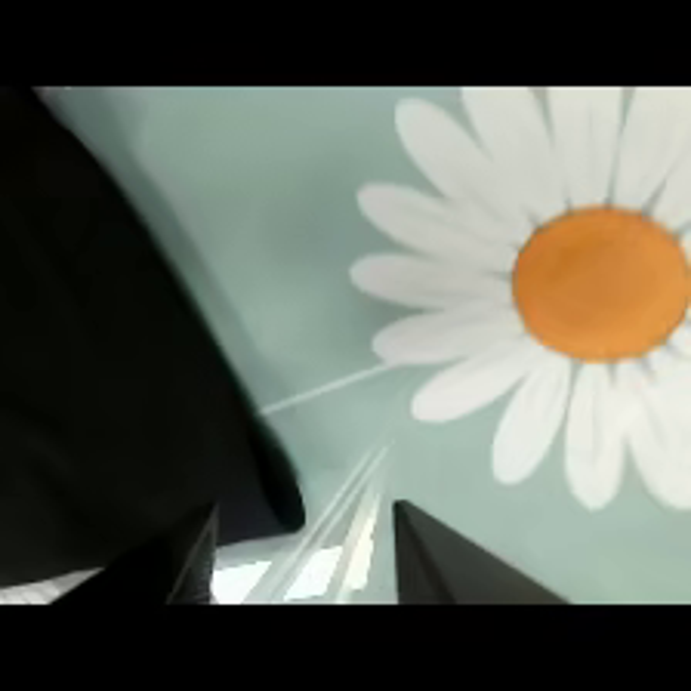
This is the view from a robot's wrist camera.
Relative to the camera, the spot at (x=550, y=467) sits at a depth of 198 mm.
From the spot at (x=550, y=467) to the spot at (x=340, y=442) it is 64 mm.
Measured from the camera, the spot at (x=75, y=343) is 258 mm away.
The depth of the spot at (x=53, y=208) is 233 mm.
Measured point to point, the spot at (x=60, y=479) and the spot at (x=596, y=411) are 214 mm apart.
The spot at (x=198, y=149) sits 201 mm from the camera.
From the viewpoint of this photo, the spot at (x=60, y=479) is 298 mm away.
Relative to the camera, the spot at (x=340, y=442) sits at a depth of 227 mm.
